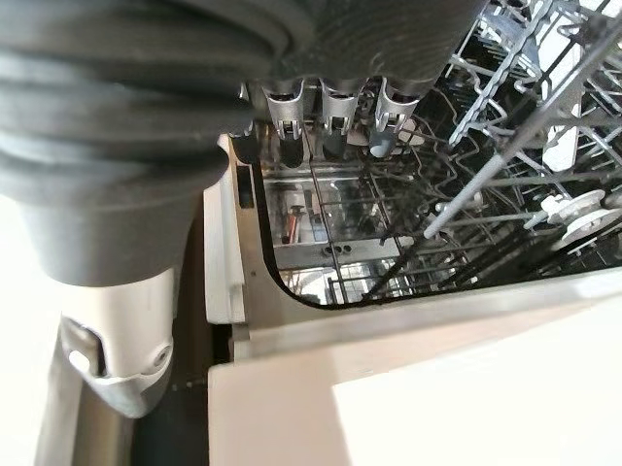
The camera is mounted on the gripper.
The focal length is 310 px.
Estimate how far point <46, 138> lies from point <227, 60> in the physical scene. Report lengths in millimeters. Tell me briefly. Close to 31 mm.
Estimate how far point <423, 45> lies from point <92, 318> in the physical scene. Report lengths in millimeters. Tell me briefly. Close to 96 mm.
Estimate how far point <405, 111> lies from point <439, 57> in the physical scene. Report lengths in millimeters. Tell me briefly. Close to 54 mm.
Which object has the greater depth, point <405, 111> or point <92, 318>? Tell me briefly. Point <405, 111>, I'd say.
